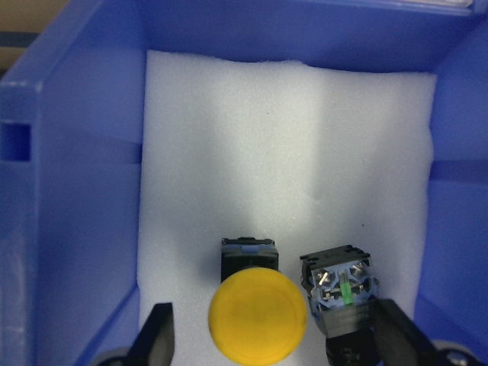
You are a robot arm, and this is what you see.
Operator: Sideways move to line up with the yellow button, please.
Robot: 0.7 cm left
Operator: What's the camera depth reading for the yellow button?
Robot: 13.3 cm
